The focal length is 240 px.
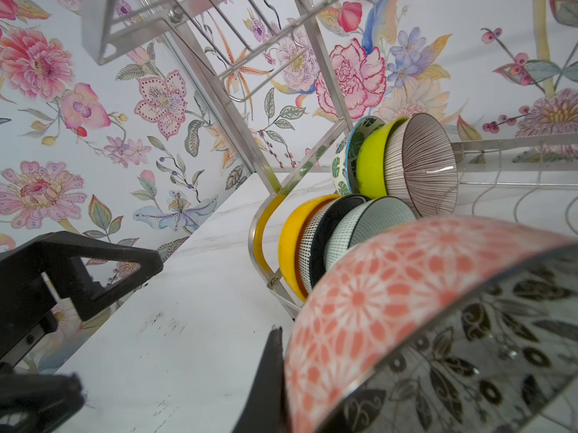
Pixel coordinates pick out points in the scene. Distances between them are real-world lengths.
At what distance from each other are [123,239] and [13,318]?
0.563m

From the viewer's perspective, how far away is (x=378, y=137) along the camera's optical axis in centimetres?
26.0

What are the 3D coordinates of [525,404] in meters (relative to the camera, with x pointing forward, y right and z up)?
(0.101, 0.095, -0.071)

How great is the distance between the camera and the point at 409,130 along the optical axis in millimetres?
264

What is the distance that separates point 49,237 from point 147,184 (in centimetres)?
55.3

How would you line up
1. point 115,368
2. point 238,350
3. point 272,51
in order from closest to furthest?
point 238,350 < point 115,368 < point 272,51

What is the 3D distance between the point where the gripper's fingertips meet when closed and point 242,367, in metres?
0.276

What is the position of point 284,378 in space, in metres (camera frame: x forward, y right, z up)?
(0.069, -0.001, -0.042)

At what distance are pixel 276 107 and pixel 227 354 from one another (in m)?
0.523

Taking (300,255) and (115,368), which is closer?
(300,255)

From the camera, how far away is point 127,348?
473 millimetres

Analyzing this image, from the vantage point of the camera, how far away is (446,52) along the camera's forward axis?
13.19 inches

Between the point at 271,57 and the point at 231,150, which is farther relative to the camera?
the point at 231,150

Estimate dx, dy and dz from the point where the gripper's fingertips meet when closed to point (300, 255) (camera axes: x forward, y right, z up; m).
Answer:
(0.120, 0.011, 0.014)

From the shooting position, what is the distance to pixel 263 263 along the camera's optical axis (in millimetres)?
274

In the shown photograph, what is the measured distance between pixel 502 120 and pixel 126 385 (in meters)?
0.697

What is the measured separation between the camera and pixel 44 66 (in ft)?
1.668

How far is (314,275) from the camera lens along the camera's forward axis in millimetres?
203

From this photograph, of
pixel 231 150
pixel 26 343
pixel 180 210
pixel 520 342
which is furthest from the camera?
pixel 231 150

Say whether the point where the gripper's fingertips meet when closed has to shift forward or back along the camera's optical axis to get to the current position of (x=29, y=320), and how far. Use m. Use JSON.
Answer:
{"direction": "forward", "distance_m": 0.070}

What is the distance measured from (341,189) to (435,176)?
0.383ft

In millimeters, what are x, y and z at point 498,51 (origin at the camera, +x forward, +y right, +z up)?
(303, 271, 200)

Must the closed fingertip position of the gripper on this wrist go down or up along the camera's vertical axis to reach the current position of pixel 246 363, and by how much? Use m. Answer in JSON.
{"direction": "down", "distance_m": 0.134}

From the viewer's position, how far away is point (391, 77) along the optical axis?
0.401 meters

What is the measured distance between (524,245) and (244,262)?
46.1 centimetres

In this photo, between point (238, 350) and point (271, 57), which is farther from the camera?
point (271, 57)

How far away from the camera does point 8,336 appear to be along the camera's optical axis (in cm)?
15.3
